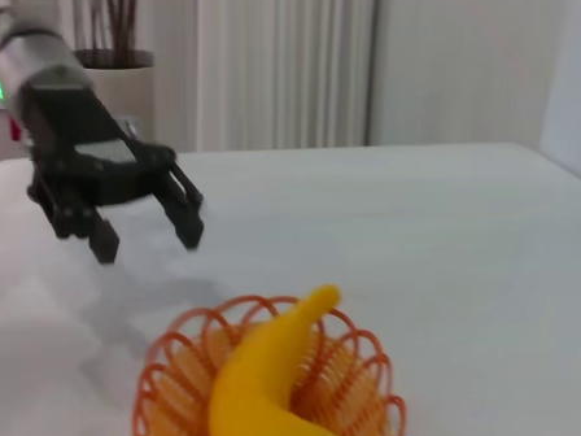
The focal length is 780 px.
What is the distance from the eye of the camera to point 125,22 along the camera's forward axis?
2.42 meters

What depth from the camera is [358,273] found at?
596 mm

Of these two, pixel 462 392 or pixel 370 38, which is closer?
pixel 462 392

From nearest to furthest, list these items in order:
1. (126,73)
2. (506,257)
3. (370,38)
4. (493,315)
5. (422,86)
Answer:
(493,315)
(506,257)
(422,86)
(370,38)
(126,73)

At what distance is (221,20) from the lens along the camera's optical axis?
1675mm

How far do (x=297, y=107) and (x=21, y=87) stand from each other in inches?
50.91

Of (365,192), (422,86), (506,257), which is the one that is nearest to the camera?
(506,257)

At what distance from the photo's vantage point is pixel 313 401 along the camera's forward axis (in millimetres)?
422

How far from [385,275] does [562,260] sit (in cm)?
15.1

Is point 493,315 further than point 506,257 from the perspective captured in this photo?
No

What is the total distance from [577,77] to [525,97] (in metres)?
0.14

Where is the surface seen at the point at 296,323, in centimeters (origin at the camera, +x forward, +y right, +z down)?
(41.3, 0.3, 5.6)

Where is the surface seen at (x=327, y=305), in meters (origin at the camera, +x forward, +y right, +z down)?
(0.434, 0.021, 0.049)

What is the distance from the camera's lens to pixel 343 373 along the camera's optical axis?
0.42 metres

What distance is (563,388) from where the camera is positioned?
1.514 feet

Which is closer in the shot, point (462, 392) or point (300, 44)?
point (462, 392)

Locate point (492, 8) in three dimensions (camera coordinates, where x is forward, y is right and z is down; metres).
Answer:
(1.072, 0.276, -0.287)

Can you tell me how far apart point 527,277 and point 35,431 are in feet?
1.21

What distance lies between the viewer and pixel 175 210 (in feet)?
1.61

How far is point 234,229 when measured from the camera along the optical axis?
0.67m

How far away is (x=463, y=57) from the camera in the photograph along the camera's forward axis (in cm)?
117.7

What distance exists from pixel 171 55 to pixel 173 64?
2.6 centimetres

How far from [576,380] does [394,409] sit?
11.8cm
